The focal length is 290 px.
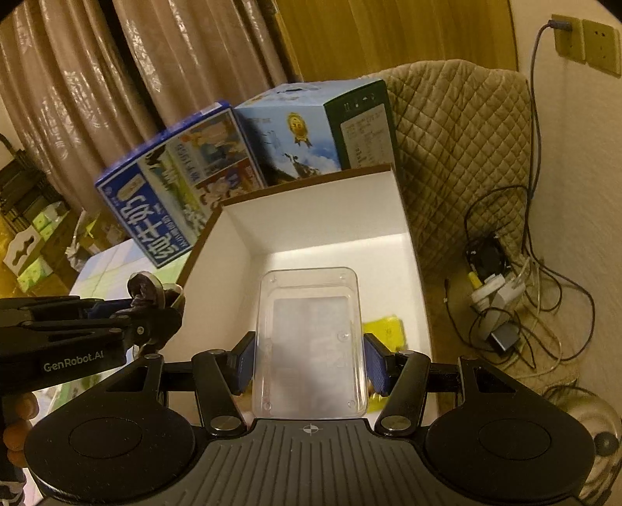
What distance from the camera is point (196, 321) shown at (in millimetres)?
315

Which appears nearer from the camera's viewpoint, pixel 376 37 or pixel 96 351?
pixel 96 351

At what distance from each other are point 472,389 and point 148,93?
168.5 centimetres

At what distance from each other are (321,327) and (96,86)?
1.764 metres

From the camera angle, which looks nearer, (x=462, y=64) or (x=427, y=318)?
(x=427, y=318)

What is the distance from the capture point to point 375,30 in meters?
0.409

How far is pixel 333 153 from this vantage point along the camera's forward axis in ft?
1.215

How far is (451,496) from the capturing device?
0.034 metres

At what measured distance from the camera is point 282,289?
0.479 feet

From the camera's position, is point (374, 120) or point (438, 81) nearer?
point (374, 120)

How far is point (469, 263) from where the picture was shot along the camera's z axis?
0.664 m

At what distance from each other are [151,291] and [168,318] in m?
0.023

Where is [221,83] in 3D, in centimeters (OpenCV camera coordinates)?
(-42.4, -90.2, 116.4)

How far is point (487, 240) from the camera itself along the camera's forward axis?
660mm

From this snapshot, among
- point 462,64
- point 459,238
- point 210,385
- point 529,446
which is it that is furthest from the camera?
point 459,238

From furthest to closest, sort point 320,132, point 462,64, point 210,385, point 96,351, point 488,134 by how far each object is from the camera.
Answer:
point 488,134
point 462,64
point 320,132
point 96,351
point 210,385

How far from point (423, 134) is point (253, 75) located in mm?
1002

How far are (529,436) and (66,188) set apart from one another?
7.502 ft

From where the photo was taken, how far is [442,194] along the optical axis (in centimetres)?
58.6

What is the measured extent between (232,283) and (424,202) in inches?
17.13

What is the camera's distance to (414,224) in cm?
62.0

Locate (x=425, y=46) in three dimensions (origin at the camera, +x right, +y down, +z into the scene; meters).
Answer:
(0.233, -0.445, 0.423)

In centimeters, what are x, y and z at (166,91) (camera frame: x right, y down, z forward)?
(-71.3, -88.7, 113.5)
